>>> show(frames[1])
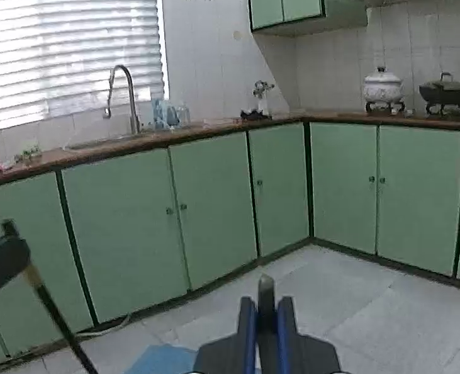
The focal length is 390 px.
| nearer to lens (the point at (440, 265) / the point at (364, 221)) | the point at (440, 265) |
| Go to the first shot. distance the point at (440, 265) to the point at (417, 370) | 0.70 m |
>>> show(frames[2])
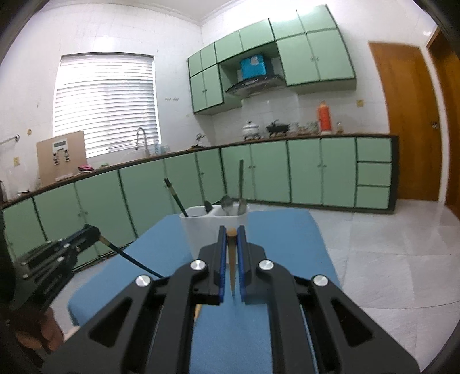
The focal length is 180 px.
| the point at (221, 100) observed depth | 2.24 m |
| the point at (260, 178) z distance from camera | 2.12 m |
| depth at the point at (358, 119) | 1.62 m |
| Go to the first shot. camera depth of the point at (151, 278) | 1.71 m |
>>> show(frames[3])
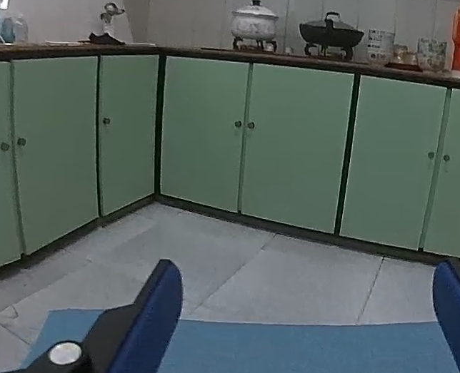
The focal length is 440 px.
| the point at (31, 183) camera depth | 1.49 m |
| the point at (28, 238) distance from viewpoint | 1.52 m |
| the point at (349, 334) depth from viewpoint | 0.49 m |
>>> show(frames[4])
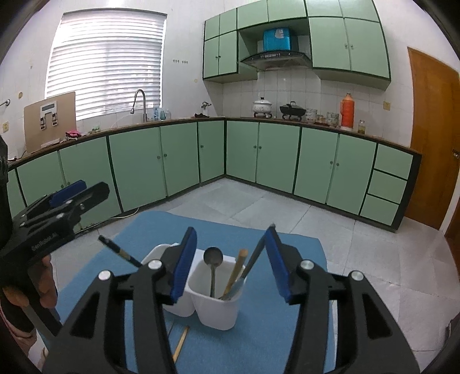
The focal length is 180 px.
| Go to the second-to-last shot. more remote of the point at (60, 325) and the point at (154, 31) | the point at (154, 31) |
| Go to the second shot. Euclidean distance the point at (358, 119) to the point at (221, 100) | 1.83 m |
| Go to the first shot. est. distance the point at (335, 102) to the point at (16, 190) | 2.12 m |
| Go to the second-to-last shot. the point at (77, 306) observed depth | 1.35 m |
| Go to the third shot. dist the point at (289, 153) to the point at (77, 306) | 1.07 m |
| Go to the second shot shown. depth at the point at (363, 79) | 1.39 m |
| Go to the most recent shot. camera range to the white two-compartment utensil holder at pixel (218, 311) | 0.20 m |
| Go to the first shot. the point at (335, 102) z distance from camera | 2.63 m |
